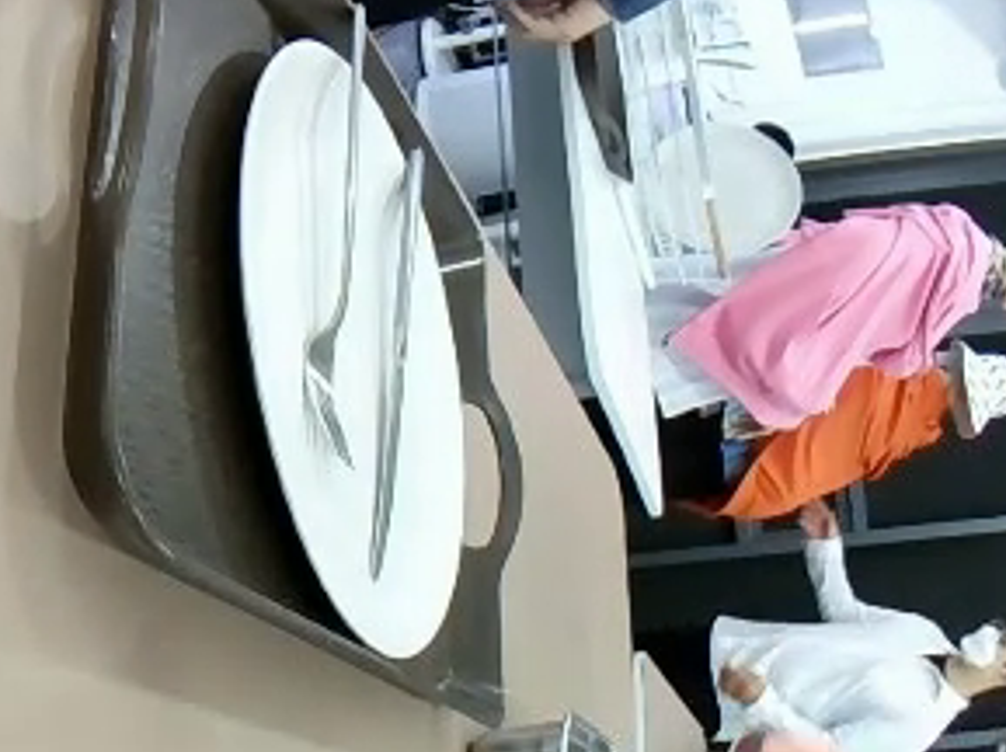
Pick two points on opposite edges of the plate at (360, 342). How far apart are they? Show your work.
Physical span ≈ 24.7 cm
Edge pixels: (304, 41), (399, 657)
Span in the image = √((399 - 304)² + (657 - 41)²) = 623 px
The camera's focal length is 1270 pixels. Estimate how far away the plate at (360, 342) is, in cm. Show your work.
Depth = focal length × physical span / span in the image = 1270 × 24.7 / 623 = 50.4 cm
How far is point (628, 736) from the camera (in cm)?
120.5
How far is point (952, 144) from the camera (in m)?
3.934
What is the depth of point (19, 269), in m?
0.320
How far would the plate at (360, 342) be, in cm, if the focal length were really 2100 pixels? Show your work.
Depth = focal length × physical span / span in the image = 2100 × 24.7 / 623 = 83.3 cm
